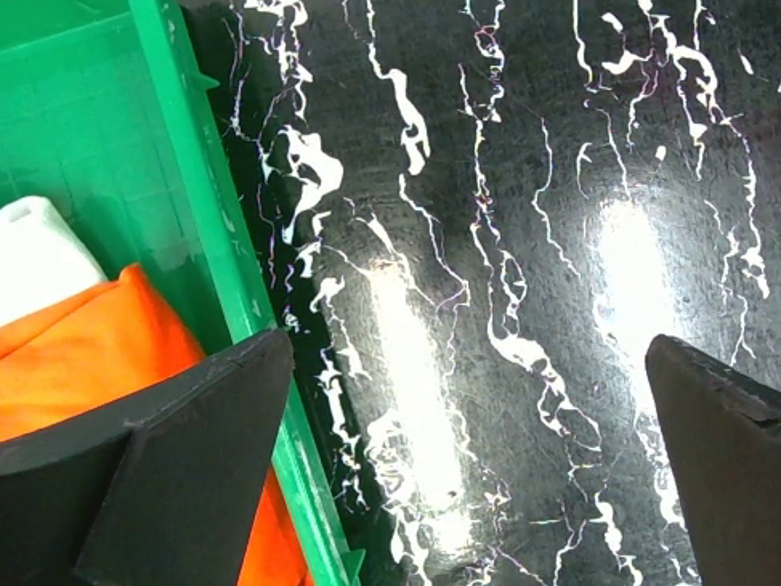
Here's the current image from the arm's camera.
**Question:** If someone blew on the orange t-shirt at <113, 341> from the side facing the middle of the photo, which way would it drift in the image, left or right?
**Answer:** left

**Question:** If this photo were printed on thin paper and viewed from the back against a light, which side would the orange t-shirt at <113, 341> be on, left or right?
**Answer:** right

**Question:** Suppose the image is mirrored so that its top and bottom trade places. Is the green bin at <87, 113> then on the right or left side?
**Answer:** left

**Question:** If you counted objects on each side of the photo's vertical midline, which side's count, left or right, would leave out the green bin at <87, 113>?
**Answer:** right

